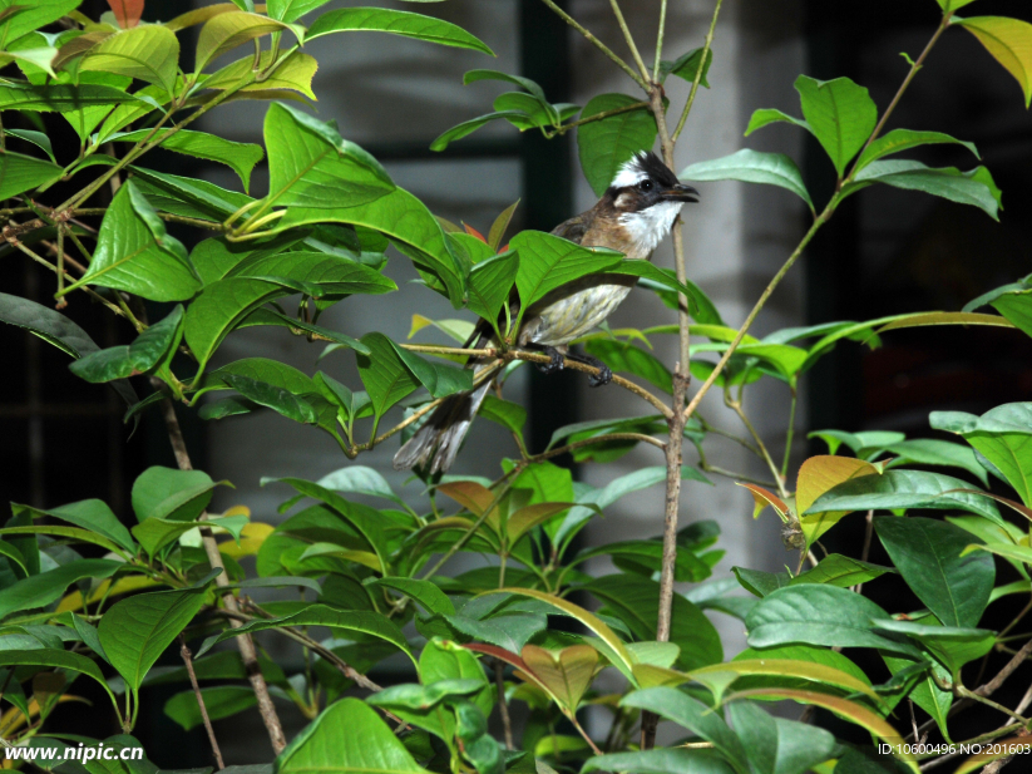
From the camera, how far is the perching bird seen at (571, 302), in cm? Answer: 50.1 centimeters
